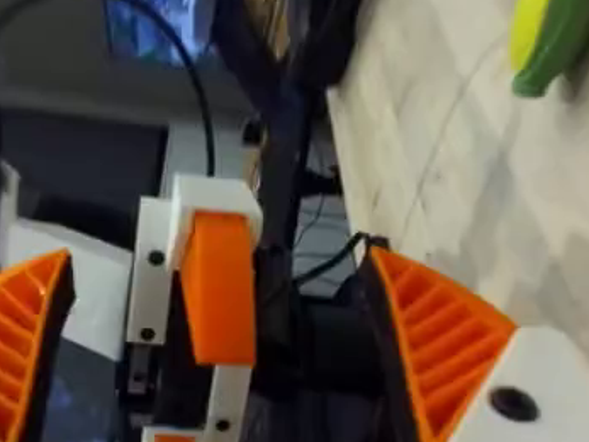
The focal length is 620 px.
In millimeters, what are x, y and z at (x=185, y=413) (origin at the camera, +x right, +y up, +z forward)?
(-57, -101, 319)

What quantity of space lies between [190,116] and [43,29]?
85.7 cm

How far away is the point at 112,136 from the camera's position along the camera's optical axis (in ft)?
10.740

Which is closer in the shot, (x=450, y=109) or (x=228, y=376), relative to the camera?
(x=228, y=376)

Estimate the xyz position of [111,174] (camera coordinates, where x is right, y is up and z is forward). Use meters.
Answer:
(-0.963, 0.247, 3.171)

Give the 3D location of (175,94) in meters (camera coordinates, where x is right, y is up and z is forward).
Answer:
(-0.625, 0.665, 3.217)

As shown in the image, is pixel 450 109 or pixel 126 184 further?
pixel 126 184

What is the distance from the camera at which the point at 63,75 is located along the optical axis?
3.116 m

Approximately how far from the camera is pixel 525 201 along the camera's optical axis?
354mm

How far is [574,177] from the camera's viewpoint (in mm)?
318

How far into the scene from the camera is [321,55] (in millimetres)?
718

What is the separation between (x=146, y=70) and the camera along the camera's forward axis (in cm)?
314.8

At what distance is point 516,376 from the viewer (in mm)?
165

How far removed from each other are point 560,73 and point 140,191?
2987mm

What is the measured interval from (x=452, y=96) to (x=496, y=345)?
0.317m

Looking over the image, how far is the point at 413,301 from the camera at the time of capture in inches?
7.53

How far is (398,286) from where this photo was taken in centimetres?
19.3

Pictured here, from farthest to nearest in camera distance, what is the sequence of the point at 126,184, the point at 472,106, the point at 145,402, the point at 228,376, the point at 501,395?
the point at 126,184 > the point at 472,106 > the point at 145,402 > the point at 228,376 > the point at 501,395

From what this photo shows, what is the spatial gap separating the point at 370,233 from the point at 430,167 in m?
0.117

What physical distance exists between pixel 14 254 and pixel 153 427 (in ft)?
0.419

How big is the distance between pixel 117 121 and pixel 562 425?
3379 mm

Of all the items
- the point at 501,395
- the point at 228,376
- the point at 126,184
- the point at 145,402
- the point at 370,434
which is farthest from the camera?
the point at 126,184

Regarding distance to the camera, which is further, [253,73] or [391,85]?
[253,73]
